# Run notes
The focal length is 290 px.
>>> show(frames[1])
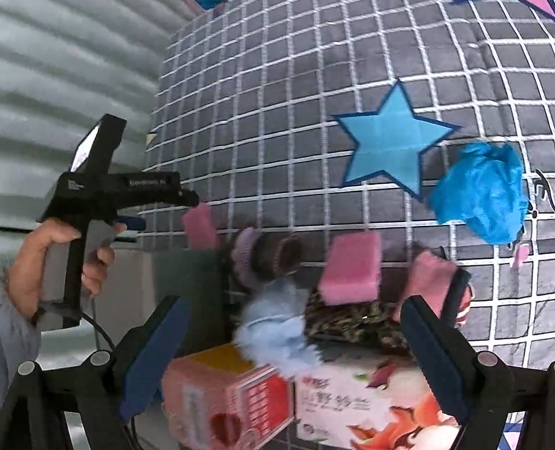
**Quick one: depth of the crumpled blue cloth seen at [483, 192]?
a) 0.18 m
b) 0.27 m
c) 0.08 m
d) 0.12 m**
a

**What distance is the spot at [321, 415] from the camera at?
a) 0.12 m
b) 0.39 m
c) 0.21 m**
c

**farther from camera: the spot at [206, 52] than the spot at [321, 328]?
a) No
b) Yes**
b

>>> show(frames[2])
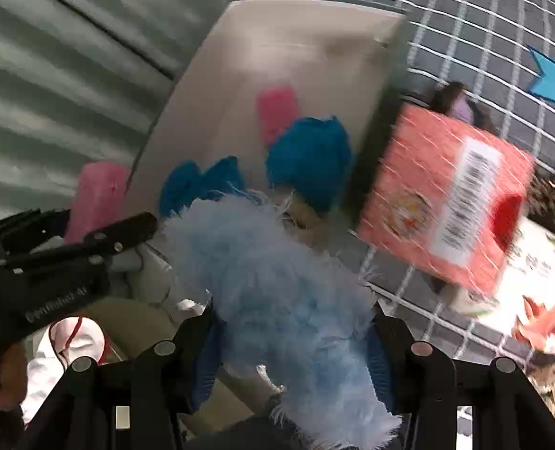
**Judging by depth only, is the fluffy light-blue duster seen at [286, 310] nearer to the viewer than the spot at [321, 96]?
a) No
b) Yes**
b

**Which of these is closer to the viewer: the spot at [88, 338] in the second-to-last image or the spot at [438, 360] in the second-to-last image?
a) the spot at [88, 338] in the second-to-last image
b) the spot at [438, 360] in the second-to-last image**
b

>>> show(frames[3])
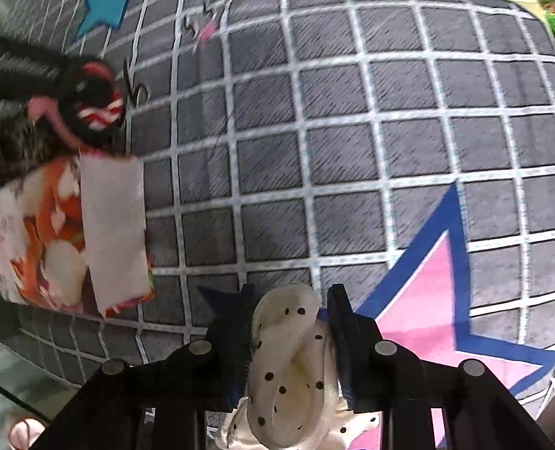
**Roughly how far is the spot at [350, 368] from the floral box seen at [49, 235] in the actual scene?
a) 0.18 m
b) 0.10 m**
a

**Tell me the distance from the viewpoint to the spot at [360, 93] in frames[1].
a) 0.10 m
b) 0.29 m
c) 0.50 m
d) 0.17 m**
b

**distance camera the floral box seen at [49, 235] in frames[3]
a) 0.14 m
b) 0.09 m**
a

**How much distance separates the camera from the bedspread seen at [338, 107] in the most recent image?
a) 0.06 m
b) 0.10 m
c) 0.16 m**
c

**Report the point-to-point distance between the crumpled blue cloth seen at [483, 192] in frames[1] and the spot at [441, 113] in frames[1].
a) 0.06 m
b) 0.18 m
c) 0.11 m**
c

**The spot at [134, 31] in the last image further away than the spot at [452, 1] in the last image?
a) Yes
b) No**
a

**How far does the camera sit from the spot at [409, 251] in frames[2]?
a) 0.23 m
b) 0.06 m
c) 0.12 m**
c

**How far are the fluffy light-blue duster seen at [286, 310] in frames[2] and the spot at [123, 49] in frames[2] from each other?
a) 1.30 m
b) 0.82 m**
b

